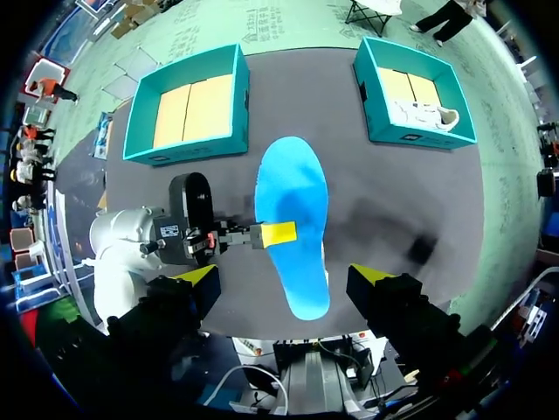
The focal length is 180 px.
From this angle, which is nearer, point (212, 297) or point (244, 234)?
point (212, 297)

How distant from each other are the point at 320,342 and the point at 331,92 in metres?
1.058

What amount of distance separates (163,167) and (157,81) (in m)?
0.316

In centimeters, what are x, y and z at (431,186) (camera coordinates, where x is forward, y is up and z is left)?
(45.8, 4.7, -48.0)

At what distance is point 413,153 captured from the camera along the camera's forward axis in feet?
1.517

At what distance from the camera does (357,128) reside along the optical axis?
0.476m

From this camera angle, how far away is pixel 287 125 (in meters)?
0.491

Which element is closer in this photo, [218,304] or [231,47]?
[231,47]

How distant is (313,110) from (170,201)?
1.475ft

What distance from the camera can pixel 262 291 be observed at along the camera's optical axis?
1.654ft

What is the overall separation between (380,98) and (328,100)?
0.169 metres

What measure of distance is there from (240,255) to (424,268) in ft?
1.976

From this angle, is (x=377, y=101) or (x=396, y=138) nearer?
(x=377, y=101)

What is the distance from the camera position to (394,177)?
0.470 m

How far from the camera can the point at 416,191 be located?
1.522 ft

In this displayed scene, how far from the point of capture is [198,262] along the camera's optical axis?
0.635 feet

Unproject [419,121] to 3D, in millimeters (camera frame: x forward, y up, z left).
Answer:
(377, 223, -378)

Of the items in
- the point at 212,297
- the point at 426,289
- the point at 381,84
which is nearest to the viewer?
the point at 212,297

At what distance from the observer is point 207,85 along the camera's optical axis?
1.642 ft

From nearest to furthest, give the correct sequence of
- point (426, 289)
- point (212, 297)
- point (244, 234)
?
point (212, 297) < point (244, 234) < point (426, 289)

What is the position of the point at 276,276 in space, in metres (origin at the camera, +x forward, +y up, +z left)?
(0.500, -0.213, 0.021)

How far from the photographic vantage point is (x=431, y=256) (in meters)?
0.460

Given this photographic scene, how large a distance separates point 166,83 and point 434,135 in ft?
2.806
